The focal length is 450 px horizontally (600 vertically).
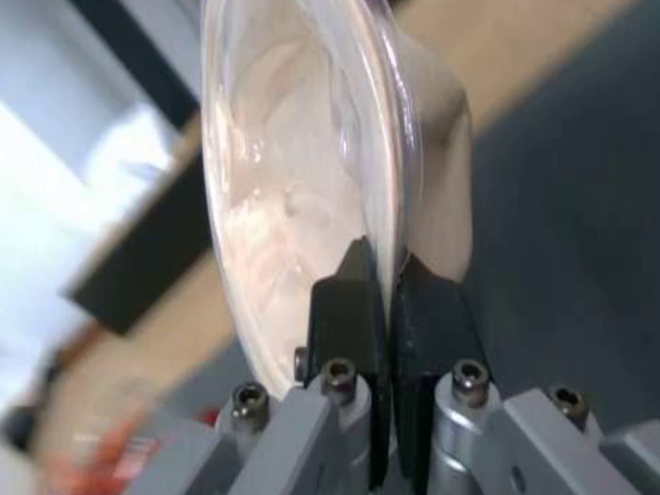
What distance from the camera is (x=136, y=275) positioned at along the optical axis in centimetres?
52.2

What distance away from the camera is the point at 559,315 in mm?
185

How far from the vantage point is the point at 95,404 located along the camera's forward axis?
1.520 feet

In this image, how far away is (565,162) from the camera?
221mm

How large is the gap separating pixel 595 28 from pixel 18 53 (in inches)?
26.62

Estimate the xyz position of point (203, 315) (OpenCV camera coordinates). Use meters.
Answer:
(-0.113, 0.046, 0.406)

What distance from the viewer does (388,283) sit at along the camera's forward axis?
0.12 metres

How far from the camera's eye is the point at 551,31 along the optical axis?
27.7 cm

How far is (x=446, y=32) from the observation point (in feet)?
1.21

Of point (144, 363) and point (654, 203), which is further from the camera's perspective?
point (144, 363)

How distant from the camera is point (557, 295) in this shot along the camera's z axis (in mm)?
190

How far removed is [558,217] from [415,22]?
0.26m

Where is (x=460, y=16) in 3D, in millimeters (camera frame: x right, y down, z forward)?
(107, -142, 365)

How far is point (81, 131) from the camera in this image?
2.124ft

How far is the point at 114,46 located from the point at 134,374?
393mm

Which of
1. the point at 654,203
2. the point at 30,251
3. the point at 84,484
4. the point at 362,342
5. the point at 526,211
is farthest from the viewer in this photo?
the point at 30,251

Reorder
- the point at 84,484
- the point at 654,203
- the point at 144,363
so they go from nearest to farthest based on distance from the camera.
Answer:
the point at 654,203, the point at 84,484, the point at 144,363

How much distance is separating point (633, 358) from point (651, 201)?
0.181ft

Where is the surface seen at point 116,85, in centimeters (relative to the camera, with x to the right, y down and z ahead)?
(-34.5, -19.8, 73.8)

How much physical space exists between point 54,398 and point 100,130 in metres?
0.29

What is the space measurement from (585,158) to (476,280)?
2.68 inches

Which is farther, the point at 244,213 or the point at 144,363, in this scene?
the point at 144,363

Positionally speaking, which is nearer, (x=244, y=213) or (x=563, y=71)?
(x=244, y=213)
